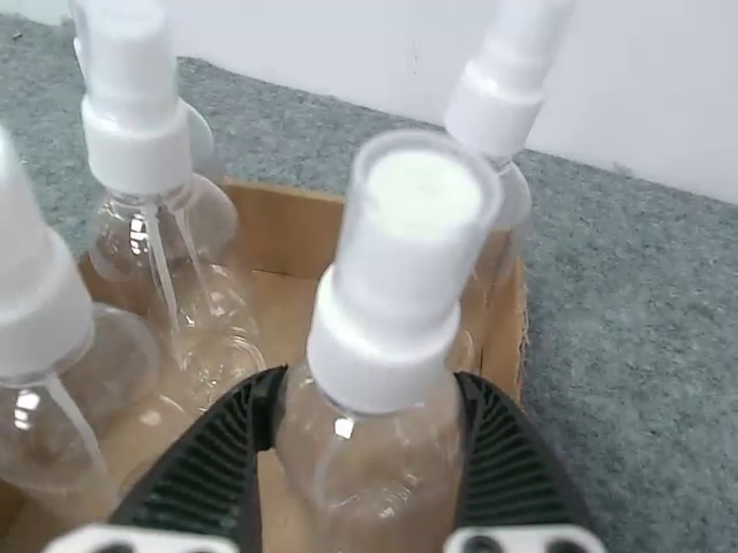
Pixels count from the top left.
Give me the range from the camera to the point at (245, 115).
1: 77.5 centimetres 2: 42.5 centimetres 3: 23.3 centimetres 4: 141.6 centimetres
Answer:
2
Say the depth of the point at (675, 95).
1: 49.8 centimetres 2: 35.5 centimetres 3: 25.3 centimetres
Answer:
2
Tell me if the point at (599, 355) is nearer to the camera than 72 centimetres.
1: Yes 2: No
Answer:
1
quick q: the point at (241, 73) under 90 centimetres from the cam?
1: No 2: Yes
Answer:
2
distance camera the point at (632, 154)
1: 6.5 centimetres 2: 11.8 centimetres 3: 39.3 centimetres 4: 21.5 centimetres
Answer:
3
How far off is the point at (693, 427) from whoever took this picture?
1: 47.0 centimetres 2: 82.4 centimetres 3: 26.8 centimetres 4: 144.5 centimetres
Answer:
3
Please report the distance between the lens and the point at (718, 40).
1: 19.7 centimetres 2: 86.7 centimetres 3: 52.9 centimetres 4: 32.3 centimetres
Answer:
4
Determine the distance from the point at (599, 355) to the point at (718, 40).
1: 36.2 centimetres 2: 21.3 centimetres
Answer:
2
